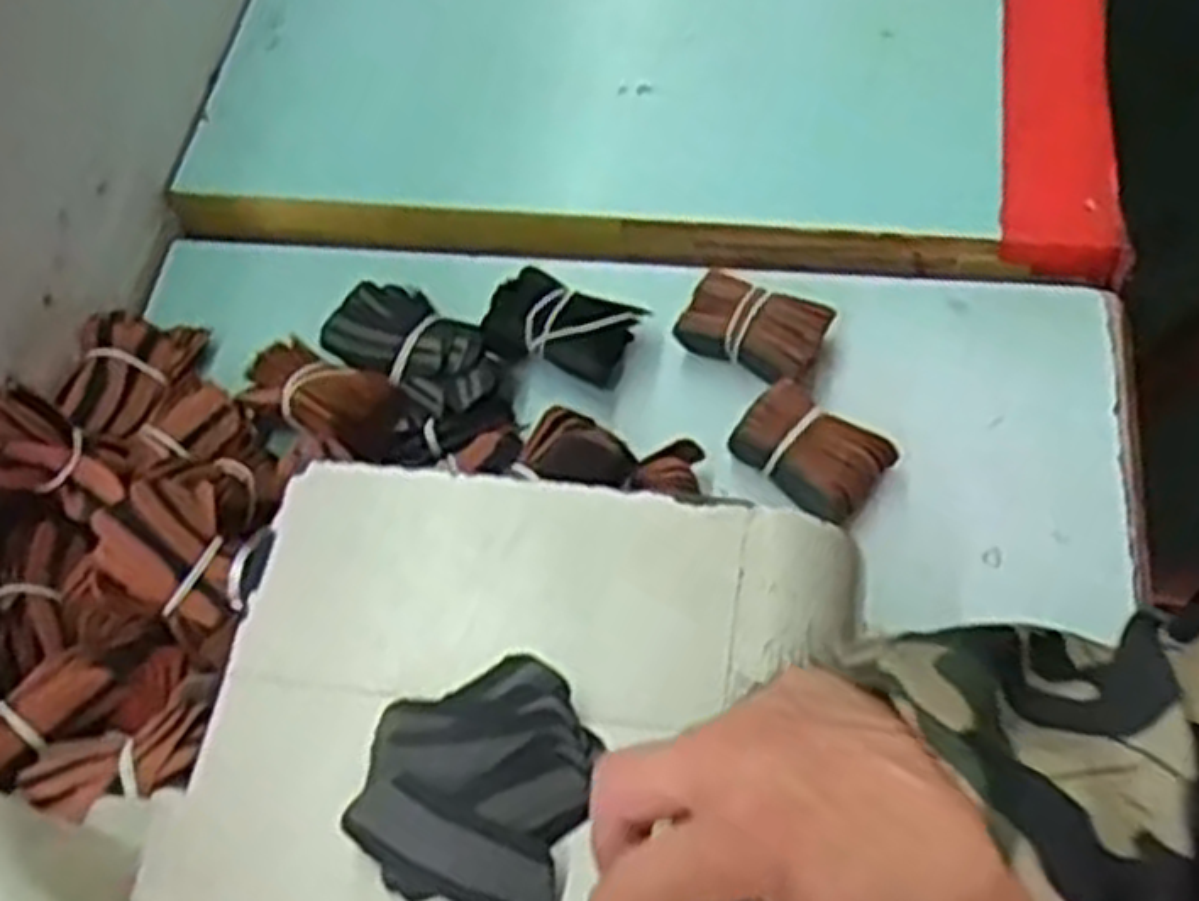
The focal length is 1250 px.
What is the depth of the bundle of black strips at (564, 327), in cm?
65.7
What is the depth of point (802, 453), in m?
0.60
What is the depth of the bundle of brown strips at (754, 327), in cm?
64.9
